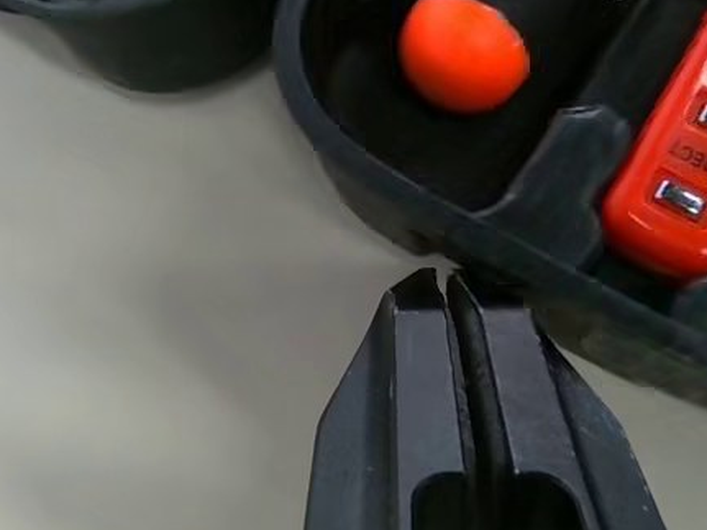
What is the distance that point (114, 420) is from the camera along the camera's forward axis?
4.18 inches

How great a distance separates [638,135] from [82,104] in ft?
0.333

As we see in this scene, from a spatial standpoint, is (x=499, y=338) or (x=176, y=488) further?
(x=176, y=488)

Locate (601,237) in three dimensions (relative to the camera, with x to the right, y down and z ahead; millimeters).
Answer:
(33, -4, 85)

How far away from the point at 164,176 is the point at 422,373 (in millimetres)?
70

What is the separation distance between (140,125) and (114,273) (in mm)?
30

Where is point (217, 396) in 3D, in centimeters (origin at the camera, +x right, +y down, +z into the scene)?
(-2.1, 2.1, 10.4)

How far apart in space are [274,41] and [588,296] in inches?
2.27

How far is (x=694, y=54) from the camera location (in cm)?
9.2

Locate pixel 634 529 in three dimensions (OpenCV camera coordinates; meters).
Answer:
(0.025, 0.023, 0.056)

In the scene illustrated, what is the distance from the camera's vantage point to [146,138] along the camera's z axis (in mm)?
123

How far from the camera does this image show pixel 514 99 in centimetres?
10.3

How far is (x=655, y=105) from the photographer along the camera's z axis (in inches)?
3.77

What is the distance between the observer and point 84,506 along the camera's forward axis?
0.335ft

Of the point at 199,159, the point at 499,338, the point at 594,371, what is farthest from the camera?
the point at 199,159

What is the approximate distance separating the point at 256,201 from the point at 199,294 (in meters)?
0.019

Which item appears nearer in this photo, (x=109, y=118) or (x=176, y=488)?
(x=176, y=488)

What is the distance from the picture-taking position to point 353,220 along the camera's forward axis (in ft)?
0.364

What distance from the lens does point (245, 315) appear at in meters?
0.107

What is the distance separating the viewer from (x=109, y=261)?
0.115 meters

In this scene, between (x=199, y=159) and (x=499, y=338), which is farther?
(x=199, y=159)

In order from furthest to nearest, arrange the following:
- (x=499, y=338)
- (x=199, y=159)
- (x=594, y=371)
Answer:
(x=199, y=159)
(x=594, y=371)
(x=499, y=338)

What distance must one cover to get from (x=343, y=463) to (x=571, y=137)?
0.189 feet
